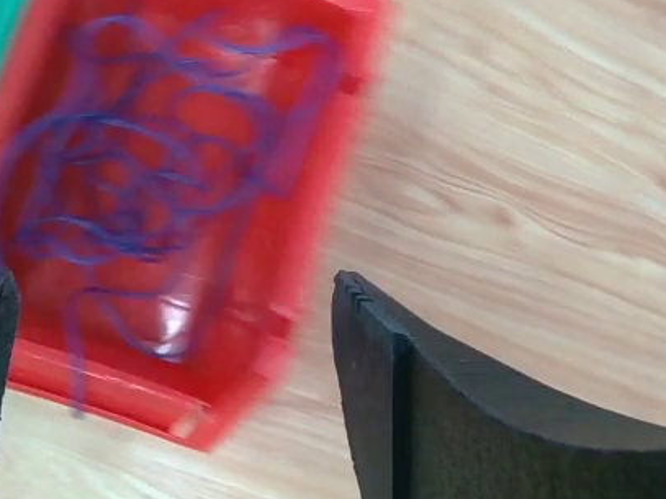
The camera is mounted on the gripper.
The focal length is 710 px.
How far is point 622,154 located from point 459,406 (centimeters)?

33.6 cm

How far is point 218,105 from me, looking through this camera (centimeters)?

30.4 cm

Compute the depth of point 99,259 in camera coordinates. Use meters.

0.285 m

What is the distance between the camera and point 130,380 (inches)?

10.0 in

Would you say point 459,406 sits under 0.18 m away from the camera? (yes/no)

yes

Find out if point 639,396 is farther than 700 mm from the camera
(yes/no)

no

